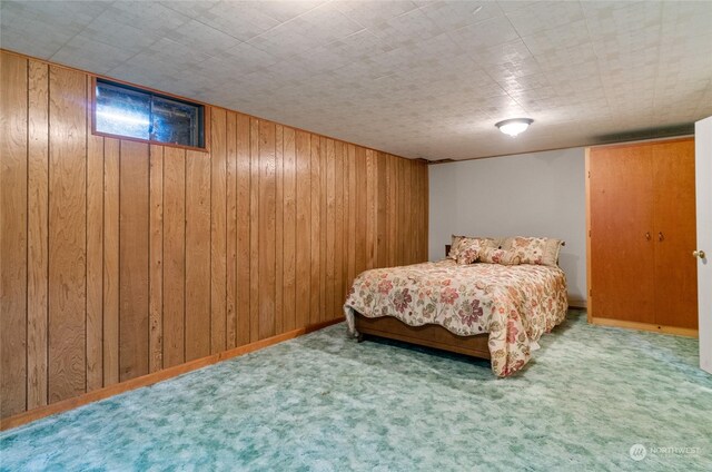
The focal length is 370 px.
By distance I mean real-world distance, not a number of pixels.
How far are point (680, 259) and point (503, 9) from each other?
138 inches

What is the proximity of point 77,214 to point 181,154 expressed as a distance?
85cm

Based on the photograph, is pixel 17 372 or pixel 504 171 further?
pixel 504 171

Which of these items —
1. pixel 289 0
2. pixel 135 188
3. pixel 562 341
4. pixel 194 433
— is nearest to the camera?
pixel 289 0

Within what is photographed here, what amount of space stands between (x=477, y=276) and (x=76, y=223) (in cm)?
305

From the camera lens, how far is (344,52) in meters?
2.22

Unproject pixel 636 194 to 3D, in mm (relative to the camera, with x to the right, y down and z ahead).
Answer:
(2984, -443, 3980)

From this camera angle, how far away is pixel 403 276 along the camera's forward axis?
3.43 meters

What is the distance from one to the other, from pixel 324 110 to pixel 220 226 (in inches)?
53.4

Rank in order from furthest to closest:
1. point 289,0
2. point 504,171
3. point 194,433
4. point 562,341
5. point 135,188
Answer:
1. point 504,171
2. point 562,341
3. point 135,188
4. point 194,433
5. point 289,0

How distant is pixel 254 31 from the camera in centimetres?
198

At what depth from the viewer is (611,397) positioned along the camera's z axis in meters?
2.41

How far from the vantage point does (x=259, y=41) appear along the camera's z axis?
6.84 ft

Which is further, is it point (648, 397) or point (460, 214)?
point (460, 214)

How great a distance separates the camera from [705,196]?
2748 millimetres

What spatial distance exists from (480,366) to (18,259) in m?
3.19

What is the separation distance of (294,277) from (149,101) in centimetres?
202

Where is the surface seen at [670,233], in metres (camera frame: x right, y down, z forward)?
(3.19, -0.03, 3.81)

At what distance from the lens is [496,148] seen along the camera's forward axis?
4953mm

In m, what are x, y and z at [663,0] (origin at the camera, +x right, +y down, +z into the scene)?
(1.42, -1.08, 1.73)

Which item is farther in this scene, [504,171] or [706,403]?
[504,171]

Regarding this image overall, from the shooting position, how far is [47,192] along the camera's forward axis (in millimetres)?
2285

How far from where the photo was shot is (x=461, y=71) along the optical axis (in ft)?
8.20
